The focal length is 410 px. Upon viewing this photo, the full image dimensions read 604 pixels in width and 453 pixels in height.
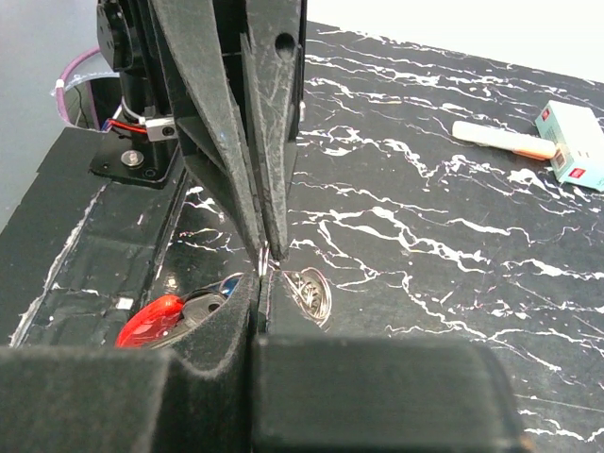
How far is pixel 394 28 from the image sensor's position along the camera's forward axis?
62.4 centimetres

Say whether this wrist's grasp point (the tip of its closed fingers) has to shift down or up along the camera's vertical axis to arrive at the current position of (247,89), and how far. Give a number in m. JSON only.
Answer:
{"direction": "up", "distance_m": 0.070}

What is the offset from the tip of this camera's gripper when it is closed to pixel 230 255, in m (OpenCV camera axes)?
(-0.045, 0.005, 0.189)

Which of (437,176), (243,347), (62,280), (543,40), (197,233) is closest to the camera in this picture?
(243,347)

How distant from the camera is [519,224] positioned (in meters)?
0.422

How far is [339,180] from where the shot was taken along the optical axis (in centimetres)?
41.3

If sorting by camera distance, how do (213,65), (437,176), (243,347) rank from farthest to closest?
(437,176) → (213,65) → (243,347)

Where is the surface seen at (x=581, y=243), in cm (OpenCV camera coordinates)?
(28.1, 1.8, 42.1)

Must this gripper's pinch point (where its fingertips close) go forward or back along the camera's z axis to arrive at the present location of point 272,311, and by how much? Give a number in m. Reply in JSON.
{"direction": "back", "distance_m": 0.050}

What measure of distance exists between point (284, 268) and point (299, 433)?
1.012 ft

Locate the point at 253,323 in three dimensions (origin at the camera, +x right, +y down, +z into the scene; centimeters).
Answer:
(-1.3, 2.6, 10.8)

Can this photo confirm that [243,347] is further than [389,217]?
No

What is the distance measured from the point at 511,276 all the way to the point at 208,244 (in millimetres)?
273

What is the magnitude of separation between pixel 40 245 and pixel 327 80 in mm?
371

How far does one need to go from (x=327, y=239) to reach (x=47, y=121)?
0.299m

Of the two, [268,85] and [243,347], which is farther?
[268,85]

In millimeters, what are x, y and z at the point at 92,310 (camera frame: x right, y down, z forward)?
(-152, 61, 289)

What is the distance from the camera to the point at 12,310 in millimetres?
275

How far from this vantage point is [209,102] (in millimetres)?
146

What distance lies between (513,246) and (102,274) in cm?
37.0

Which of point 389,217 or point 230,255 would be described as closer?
point 230,255

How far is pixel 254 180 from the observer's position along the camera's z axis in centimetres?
15.3

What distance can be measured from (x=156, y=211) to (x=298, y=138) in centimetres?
17.3

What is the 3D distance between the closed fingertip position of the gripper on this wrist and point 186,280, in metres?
0.185

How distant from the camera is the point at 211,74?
145mm

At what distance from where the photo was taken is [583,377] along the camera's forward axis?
0.328 meters

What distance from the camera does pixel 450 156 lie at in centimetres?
46.9
